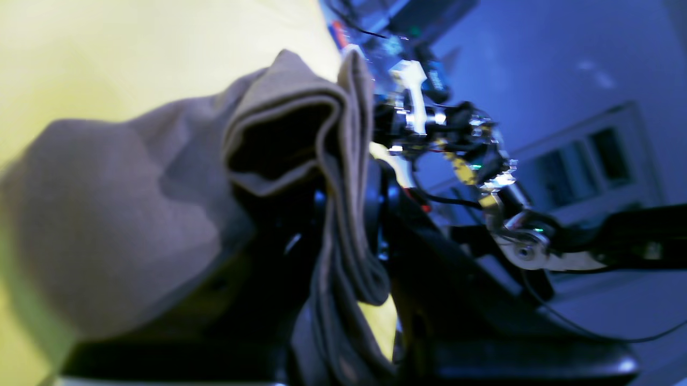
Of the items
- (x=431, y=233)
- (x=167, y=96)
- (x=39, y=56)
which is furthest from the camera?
(x=167, y=96)

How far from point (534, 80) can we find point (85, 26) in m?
2.495

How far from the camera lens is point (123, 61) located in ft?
0.521

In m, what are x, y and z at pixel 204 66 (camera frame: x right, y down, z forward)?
(-0.111, -0.099, 0.222)

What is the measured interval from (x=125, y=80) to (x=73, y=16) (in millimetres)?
35

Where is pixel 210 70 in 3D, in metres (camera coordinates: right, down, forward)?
(-0.109, -0.098, 0.227)

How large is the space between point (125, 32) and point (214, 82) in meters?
0.065

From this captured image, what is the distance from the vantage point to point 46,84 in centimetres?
12.0

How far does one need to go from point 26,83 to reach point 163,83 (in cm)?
7.3

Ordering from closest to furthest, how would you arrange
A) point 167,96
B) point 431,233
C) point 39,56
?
point 431,233, point 39,56, point 167,96

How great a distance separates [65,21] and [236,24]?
0.187 m

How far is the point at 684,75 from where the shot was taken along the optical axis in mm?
1821

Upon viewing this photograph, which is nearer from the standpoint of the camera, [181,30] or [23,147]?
[23,147]

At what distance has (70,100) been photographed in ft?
0.417

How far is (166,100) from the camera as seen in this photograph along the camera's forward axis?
0.583 ft

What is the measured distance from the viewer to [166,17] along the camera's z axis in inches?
8.10

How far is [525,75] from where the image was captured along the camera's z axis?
204.6cm

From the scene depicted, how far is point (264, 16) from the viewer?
0.383 m

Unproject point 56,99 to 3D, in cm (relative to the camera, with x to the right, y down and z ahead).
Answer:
(-12.5, -4.1, 12.2)

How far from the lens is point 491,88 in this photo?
2110mm

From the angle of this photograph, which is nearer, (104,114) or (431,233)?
(431,233)

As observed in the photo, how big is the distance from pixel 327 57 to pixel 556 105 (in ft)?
7.142
